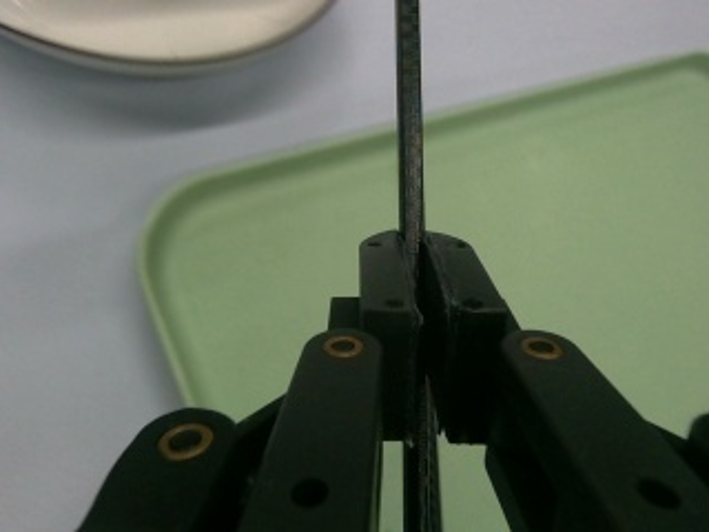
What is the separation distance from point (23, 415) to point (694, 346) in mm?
285

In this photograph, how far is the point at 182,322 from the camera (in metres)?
0.168

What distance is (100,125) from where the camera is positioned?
185mm

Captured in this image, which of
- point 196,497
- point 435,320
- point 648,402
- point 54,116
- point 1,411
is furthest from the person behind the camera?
point 648,402

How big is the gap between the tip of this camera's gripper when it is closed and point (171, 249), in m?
0.101

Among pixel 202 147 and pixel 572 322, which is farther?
pixel 572 322

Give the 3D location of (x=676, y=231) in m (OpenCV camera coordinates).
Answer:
(0.176, -0.019, 0.257)

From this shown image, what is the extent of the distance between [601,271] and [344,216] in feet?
0.430

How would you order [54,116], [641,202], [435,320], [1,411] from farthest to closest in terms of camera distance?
[641,202]
[54,116]
[1,411]
[435,320]

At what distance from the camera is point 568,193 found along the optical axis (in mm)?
241

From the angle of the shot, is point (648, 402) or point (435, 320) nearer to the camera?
point (435, 320)

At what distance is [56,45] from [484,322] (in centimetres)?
16.7

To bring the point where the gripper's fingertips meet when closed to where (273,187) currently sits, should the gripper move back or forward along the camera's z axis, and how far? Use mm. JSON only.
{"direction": "forward", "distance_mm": 81}

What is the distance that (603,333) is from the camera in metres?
0.221

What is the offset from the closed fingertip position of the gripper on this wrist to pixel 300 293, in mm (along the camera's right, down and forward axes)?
(-32, 8, 72)

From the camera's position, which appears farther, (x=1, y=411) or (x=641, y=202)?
(x=641, y=202)

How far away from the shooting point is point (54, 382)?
155 millimetres

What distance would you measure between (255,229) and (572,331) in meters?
0.147

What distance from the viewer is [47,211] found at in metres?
0.170

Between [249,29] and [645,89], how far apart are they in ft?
0.774

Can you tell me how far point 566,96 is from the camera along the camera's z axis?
0.257 meters

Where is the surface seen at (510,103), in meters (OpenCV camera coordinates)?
(0.078, -0.081, 0.238)

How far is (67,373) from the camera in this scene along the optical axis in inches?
6.17

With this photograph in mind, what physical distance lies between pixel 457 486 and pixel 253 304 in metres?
0.101

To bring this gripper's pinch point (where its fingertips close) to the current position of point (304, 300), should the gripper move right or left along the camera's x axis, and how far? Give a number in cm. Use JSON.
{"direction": "left", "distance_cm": 3.1}

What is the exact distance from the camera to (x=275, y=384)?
170 mm

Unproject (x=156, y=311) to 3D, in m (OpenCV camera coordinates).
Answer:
(-0.065, 0.015, 0.159)
